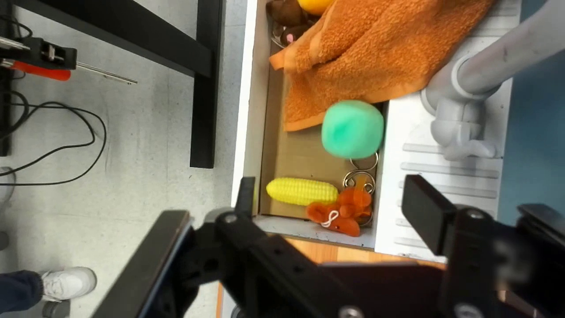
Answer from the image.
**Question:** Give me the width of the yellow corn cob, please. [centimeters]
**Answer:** 3.2cm

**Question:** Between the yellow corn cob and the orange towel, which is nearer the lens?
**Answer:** the orange towel

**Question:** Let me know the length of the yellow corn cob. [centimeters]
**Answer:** 8.6cm

